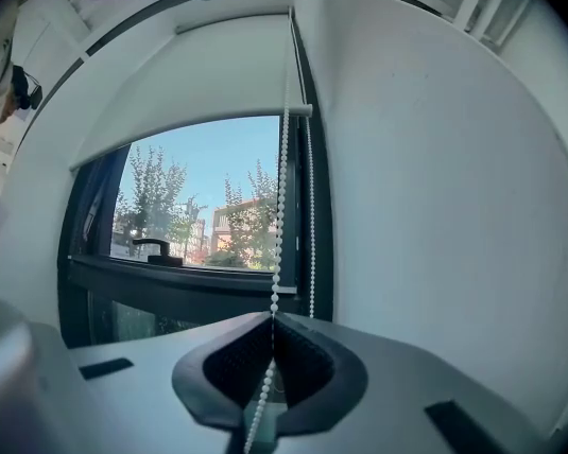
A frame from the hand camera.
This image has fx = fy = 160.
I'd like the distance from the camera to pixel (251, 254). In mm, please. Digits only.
367
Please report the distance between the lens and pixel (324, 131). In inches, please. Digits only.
10.6
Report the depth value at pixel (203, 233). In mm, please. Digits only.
381
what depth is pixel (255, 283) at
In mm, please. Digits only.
246
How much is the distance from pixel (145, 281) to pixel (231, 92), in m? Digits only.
0.443
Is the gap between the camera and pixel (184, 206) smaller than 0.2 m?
no
